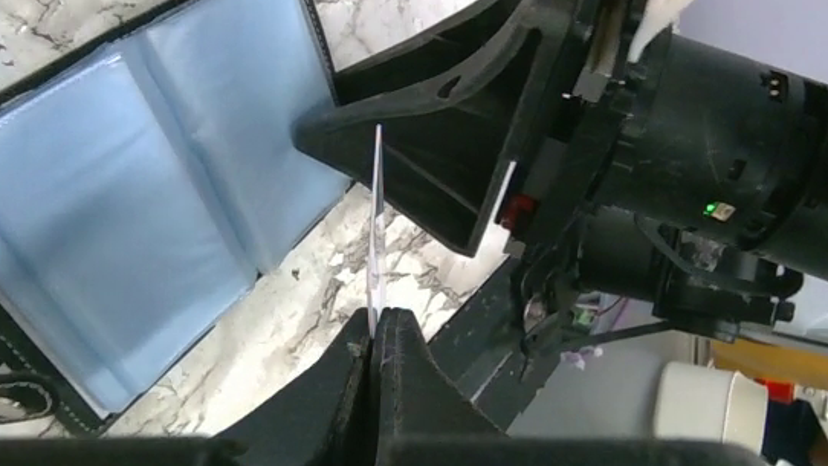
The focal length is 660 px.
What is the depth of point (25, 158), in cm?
17.4
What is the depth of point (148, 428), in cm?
23.3
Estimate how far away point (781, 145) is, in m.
0.18
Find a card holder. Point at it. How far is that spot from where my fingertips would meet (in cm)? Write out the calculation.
Where the fingertips would meet: at (378, 321), depth ≈ 14.9 cm
Card holder: at (92, 208), depth ≈ 19.1 cm
Ahead = object depth - fingertip depth = 19.1 - 14.9 = 4.2 cm
Right of the fingertips ≈ -8.5 cm
Down from the fingertips ≈ -2.7 cm
Total distance = √(ahead² + right² + down²) = √(4.2² + (-8.5)² + (-2.7)²) = 9.9 cm
